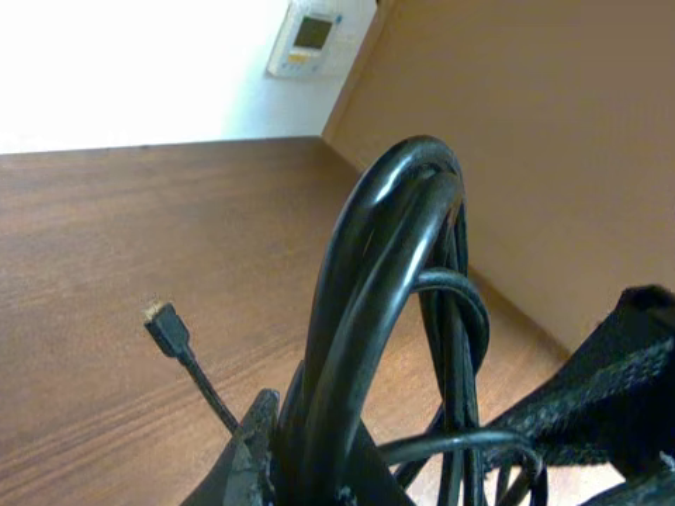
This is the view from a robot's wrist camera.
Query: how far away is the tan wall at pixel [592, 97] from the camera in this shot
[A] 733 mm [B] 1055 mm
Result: [A] 733 mm
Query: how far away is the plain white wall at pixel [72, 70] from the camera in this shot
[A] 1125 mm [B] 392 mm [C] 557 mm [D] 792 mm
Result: [C] 557 mm
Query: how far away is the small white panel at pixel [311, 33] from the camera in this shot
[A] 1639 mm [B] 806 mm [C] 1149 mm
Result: [B] 806 mm
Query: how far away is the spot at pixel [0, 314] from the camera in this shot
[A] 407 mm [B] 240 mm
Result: [A] 407 mm
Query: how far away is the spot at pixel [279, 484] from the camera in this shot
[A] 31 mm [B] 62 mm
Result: [B] 62 mm
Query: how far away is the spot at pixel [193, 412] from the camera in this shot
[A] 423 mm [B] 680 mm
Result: [A] 423 mm
